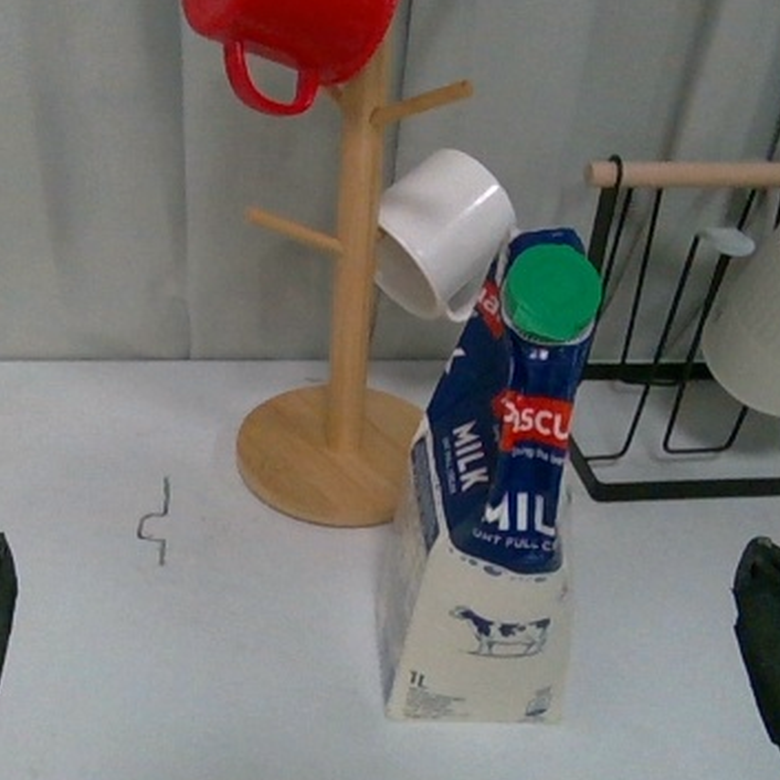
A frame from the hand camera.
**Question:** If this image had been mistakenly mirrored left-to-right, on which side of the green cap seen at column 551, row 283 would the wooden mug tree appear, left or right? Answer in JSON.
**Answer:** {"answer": "right"}

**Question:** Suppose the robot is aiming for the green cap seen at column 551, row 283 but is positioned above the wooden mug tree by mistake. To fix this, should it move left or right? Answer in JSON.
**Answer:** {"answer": "right"}

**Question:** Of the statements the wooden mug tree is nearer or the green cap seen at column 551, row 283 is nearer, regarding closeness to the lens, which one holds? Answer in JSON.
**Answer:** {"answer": "the green cap is nearer"}

